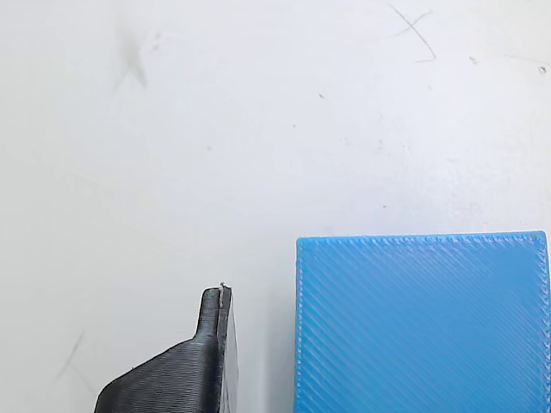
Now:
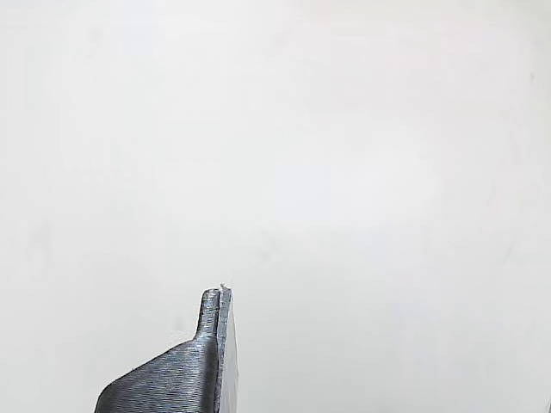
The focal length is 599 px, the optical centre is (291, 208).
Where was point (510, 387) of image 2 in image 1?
out of view
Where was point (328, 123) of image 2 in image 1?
out of view
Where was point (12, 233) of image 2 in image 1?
out of view
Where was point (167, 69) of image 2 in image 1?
out of view
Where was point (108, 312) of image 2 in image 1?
out of view
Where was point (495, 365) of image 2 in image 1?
out of view
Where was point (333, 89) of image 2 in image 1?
out of view
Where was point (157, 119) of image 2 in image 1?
out of view
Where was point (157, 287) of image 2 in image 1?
out of view
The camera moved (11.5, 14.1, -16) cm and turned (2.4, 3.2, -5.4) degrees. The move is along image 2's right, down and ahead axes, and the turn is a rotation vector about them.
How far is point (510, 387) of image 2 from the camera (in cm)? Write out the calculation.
Same point in image 1: out of view, so can't triangulate
Depth by eye ≈ 23.0 cm
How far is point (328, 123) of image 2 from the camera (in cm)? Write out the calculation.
Same point in image 1: out of view, so can't triangulate
Depth by eye ≈ 27.6 cm
